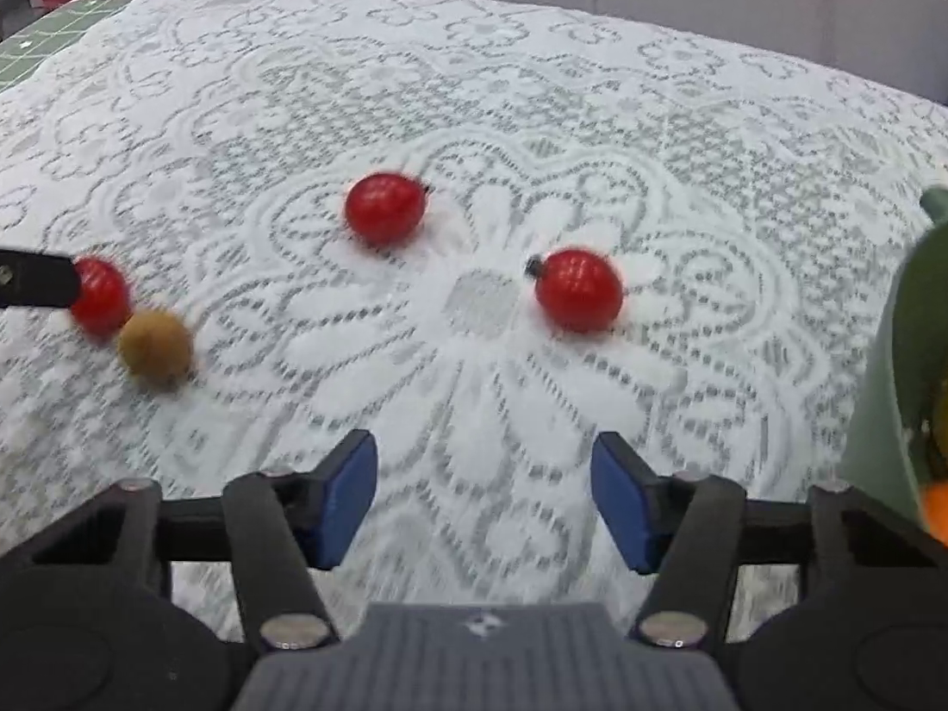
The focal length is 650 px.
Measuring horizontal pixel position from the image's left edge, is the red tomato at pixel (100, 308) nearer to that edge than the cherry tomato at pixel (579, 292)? Yes
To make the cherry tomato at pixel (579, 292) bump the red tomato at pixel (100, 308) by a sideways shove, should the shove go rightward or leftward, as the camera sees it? Leftward
